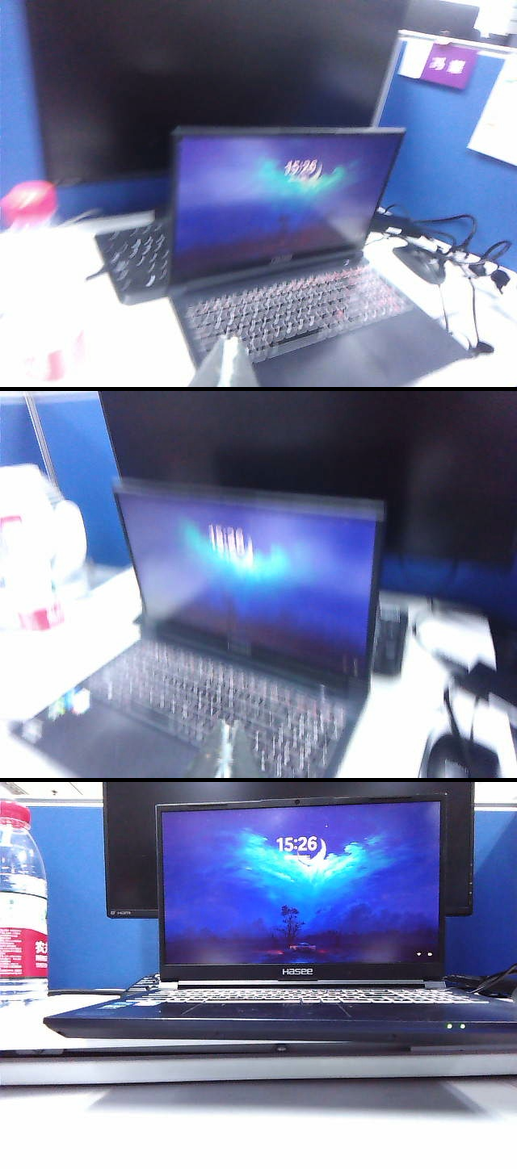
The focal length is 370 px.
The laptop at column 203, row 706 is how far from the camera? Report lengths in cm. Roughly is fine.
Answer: Maybe 44 centimeters.
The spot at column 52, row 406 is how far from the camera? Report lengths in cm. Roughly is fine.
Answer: That's 83 centimeters.
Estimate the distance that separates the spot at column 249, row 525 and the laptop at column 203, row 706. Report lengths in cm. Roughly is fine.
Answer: Roughly 22 centimeters in a straight line.
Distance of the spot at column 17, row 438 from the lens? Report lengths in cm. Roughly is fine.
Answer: Roughly 89 centimeters.
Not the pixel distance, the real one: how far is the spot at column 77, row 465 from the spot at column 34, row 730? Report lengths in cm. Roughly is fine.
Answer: Best guess: 67 centimeters.
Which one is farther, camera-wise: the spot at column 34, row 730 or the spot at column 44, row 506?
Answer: It would be the spot at column 44, row 506.
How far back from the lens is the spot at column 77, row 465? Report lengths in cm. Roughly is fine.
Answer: Looks like 88 centimeters.
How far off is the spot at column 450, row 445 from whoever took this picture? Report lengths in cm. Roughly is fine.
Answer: I'd say 43 centimeters.
